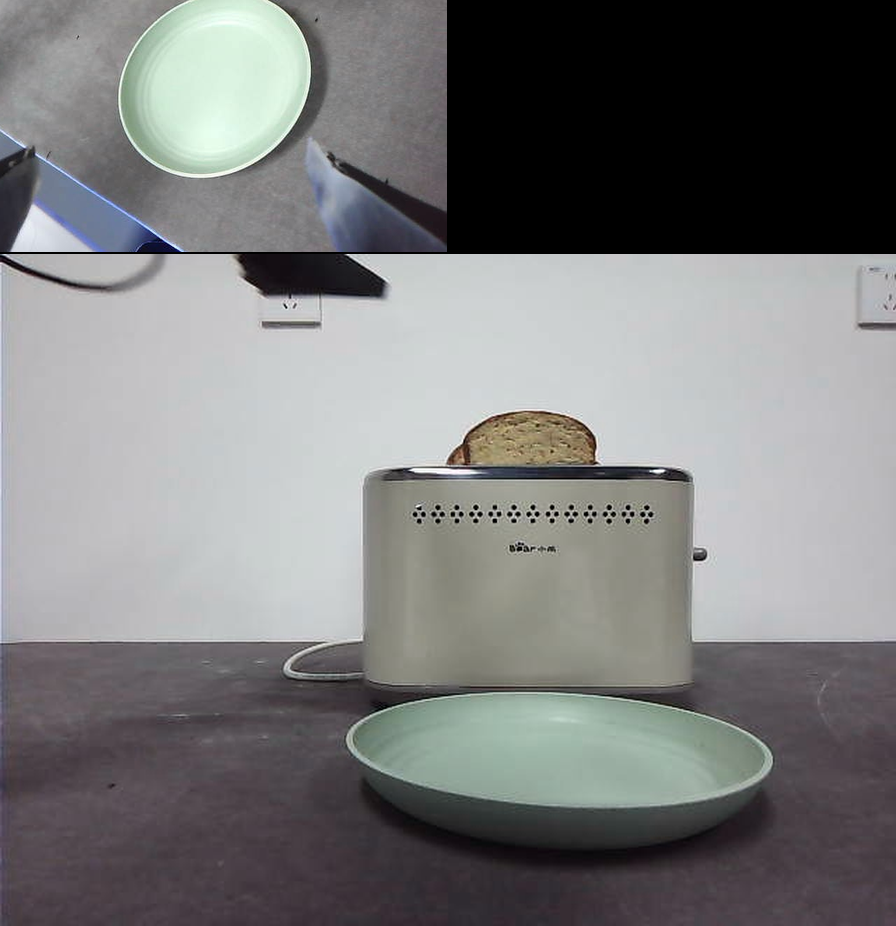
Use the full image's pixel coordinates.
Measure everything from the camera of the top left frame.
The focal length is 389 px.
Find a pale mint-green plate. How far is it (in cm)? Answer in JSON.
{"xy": [153, 92], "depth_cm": 42.7}
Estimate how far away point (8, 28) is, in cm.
58.7
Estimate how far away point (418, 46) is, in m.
0.34
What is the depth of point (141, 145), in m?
0.39
